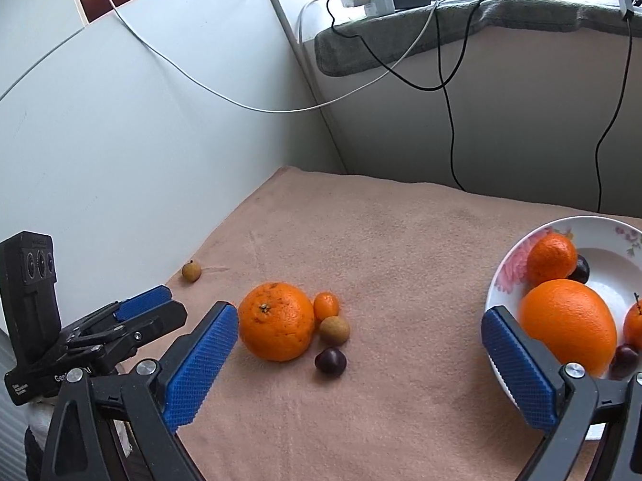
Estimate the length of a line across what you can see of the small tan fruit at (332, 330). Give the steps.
Actual size ≈ 2.6 cm
Endpoints: (319, 330), (350, 330)
Size in pixels = 350 − 319 = 31 px
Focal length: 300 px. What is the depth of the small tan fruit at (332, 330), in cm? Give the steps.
Distance from the camera = focal length × actual size / size in pixels = 300 × 2.6 / 31 = 25.2 cm
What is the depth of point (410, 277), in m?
0.27
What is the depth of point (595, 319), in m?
0.12
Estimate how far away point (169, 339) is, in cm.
29.6
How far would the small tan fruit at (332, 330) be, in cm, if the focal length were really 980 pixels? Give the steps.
Distance from the camera = focal length × actual size / size in pixels = 980 × 2.6 / 31 = 82.2 cm
